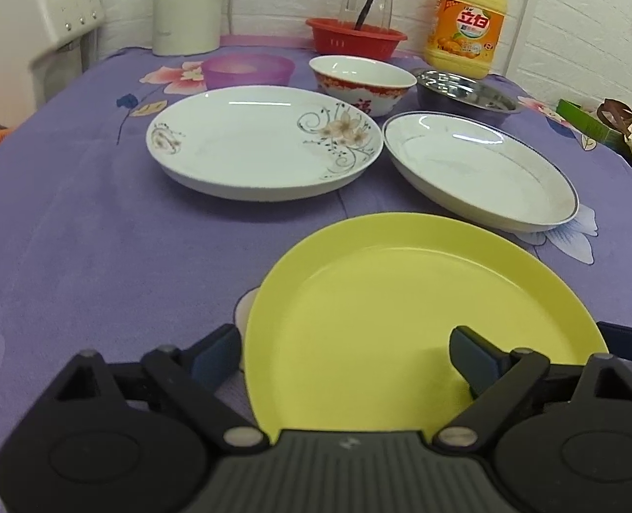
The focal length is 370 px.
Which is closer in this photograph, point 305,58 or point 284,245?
point 284,245

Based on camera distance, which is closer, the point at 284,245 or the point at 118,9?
the point at 284,245

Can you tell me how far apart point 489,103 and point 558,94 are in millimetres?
645

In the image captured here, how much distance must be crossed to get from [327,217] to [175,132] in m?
0.14

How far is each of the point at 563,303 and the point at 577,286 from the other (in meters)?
0.05

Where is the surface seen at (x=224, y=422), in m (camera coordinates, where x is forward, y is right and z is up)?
(0.067, -0.019, -0.033)

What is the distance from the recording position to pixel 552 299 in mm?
179

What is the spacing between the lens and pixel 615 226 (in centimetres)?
27.3

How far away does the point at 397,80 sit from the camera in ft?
1.17

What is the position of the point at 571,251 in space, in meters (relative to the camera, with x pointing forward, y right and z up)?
(0.234, 0.196, 0.002)

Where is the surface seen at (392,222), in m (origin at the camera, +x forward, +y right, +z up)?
(0.206, 0.044, 0.020)

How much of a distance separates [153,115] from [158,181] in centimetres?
13.0

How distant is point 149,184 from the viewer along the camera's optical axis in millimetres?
236

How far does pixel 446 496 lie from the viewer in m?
0.04

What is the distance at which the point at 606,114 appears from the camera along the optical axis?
0.67 metres

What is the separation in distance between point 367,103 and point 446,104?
9.3 centimetres

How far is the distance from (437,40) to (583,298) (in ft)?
2.00

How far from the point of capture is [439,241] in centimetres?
21.0

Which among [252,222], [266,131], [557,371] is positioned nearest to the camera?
[557,371]

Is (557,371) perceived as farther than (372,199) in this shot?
No

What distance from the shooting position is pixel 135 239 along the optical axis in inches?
7.72

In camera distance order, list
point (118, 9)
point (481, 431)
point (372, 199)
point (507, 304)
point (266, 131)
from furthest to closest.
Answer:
point (118, 9)
point (266, 131)
point (372, 199)
point (507, 304)
point (481, 431)

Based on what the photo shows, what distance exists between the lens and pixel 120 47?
1.947ft
